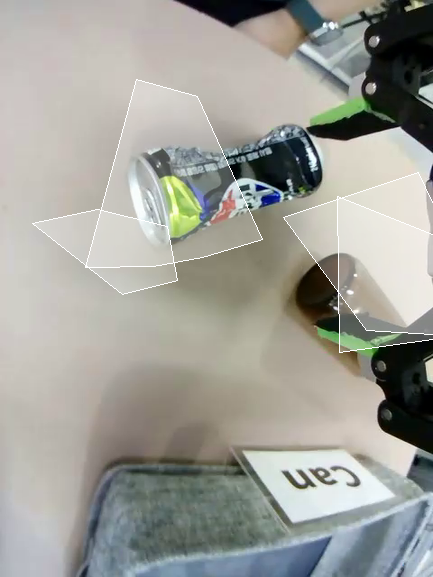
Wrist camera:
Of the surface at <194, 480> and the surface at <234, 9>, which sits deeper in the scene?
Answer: The surface at <234, 9> is more distant.
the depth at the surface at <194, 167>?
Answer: I'd say 0.149 m.
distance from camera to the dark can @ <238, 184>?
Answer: About 0.161 m.
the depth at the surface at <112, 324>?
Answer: Its depth is about 0.175 m.
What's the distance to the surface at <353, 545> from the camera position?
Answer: 0.260 m, roughly.
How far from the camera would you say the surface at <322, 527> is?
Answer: I'd estimate 0.150 m.
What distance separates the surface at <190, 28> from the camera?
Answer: About 0.182 m.
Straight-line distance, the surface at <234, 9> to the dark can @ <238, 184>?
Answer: 0.219 m or so.
